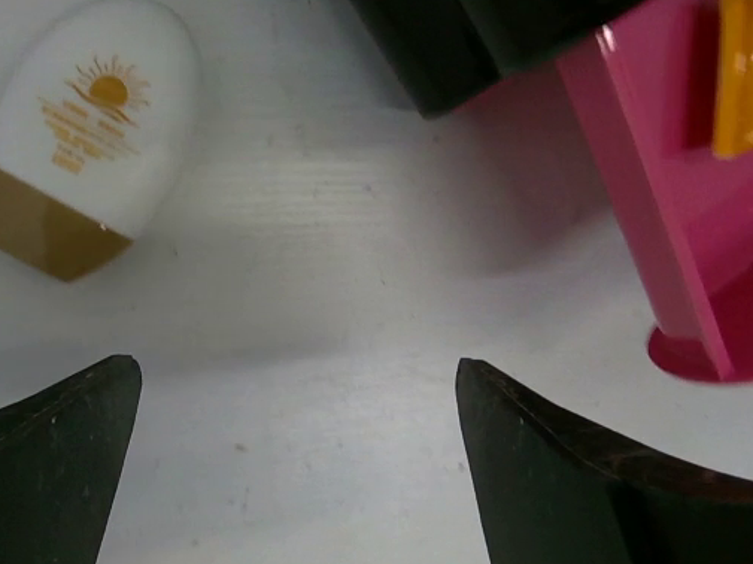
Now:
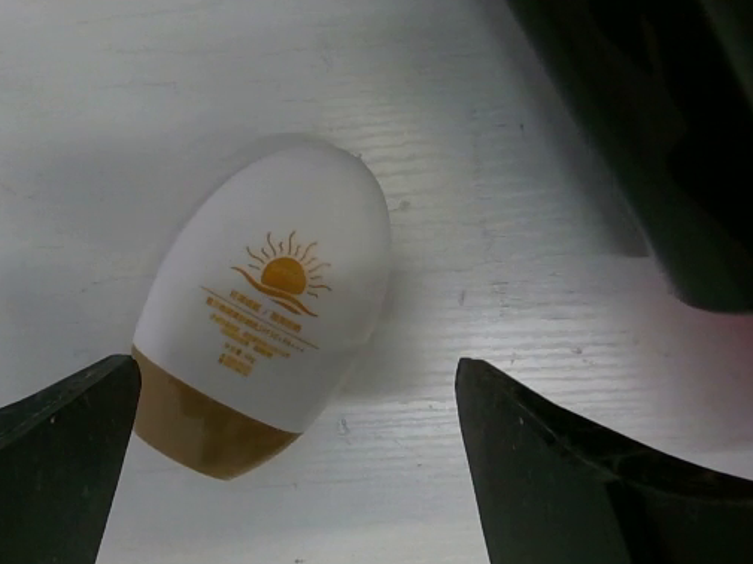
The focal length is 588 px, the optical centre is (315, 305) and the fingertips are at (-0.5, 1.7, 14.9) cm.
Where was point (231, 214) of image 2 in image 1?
[65, 40]
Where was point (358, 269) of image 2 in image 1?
[174, 94]
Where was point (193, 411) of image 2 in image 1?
[30, 207]
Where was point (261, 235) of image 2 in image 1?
[89, 56]
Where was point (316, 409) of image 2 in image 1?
[143, 217]
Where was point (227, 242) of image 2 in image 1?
[59, 64]
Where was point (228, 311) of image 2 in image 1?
[60, 117]
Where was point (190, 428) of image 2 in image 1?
[28, 225]
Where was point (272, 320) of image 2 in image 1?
[99, 127]
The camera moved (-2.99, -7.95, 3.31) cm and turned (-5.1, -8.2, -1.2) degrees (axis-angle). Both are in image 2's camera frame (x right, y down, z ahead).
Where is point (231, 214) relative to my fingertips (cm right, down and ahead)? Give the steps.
Match in image 1: (65, 40)
Lens distortion: small
With the camera's turn undone = (65, 40) rotated by (5.1, 8.2, 1.2) degrees = (157, -15)
Shift in y = -15 - 214 = -229 px
Pixels from centre = -15 - 305 = -320 px
Depth = (focal length * move down - pixels from centre * move ahead) / shift = (588 * (-7.95) - (-320) * 3.31) / (-229) = (-4674.6 - (-1059.2)) / (-229) = -3615.4 / (-229) = 15.8 cm
Right of the camera = (x - centre x) * depth / focal length = (231 - 315) * 15.8 / 588 = -2.3 cm
Down from the camera = (y - centre y) * depth / focal length = (214 - 305) * 15.8 / 588 = -2.4 cm
Offset = (right, down, depth) - fingertips = (-2.3, -2.4, 15.8) - (-0.5, 1.7, 14.9) = (-1.8, -4.1, 0.9) cm
Would the fingertips close on that exact spot? no
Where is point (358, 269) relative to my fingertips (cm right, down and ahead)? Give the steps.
Match in image 1: (174, 94)
Lens distortion: small
With the camera's turn undone = (174, 94) rotated by (5.1, 8.2, 1.2) degrees = (262, 36)
Shift in y = 36 - 269 = -233 px
Pixels from centre = 36 - 305 = -269 px
Depth = (focal length * move down - pixels from centre * move ahead) / shift = (588 * (-7.95) - (-269) * 3.31) / (-233) = (-4674.6 - (-890.39)) / (-233) = -3784.21 / (-233) = 16.2 cm
Right of the camera = (x - centre x) * depth / focal length = (358 - 315) * 16.2 / 588 = 1.2 cm
Down from the camera = (y - centre y) * depth / focal length = (269 - 305) * 16.2 / 588 = -1.0 cm
Offset = (right, down, depth) - fingertips = (1.2, -1.0, 16.2) - (-0.5, 1.7, 14.9) = (1.7, -2.7, 1.3) cm
Would the fingertips close on that exact spot? no
